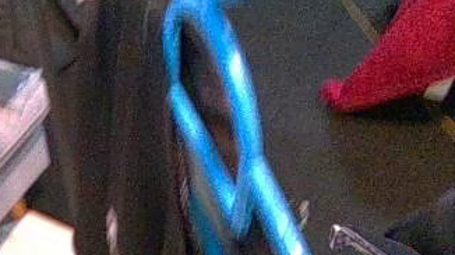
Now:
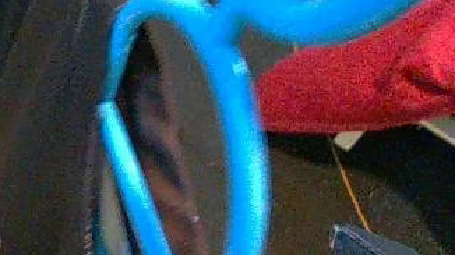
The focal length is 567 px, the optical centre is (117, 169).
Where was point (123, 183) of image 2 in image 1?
[189, 136]
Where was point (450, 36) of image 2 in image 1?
out of view
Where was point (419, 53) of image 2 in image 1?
out of view
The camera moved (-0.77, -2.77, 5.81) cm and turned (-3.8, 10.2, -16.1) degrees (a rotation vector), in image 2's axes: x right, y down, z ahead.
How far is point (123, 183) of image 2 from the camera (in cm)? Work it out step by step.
Match in image 1: (189, 136)
Lens distortion: small
Without the rotation = (189, 136) rotated by (3.8, -10.2, 16.1) degrees = (101, 106)
Shift in y = 106 - 183 = -77 px
Pixels from centre = 106 - 169 = -63 px
Depth = (focal length * move down - pixels from centre * move ahead) / shift = (567 * (-2.77) - (-63) * 5.81) / (-77) = (-1570.59 - (-366.03)) / (-77) = -1204.56 / (-77) = 15.6 cm
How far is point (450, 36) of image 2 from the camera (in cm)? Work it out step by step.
Match in image 1: out of view, so can't triangulate
Depth by eye ~ 105.1 cm
